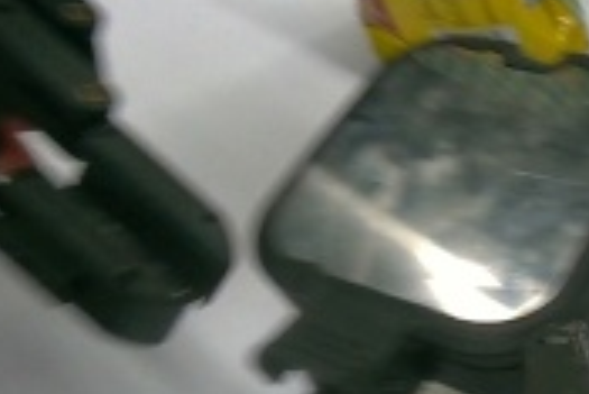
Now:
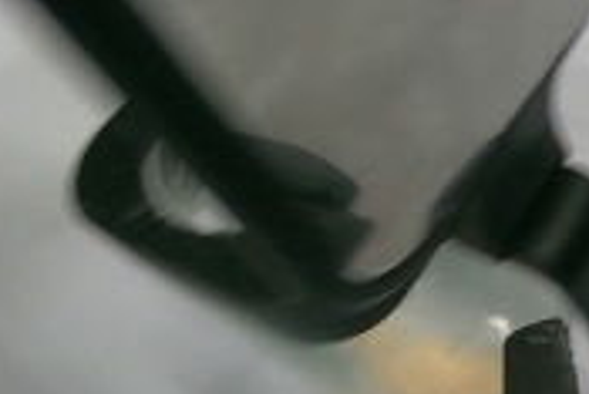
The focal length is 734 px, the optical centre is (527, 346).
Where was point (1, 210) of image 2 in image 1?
hidden
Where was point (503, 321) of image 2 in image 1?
out of view
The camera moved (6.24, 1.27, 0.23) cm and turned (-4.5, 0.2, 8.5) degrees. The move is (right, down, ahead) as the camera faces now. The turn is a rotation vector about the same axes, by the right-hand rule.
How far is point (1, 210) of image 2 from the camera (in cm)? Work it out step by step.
Match in image 1: hidden, so can't triangulate
Depth by eye ~ 27.8 cm
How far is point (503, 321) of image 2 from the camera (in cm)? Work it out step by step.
Match in image 1: out of view, so can't triangulate
Depth by eye ~ 19.6 cm
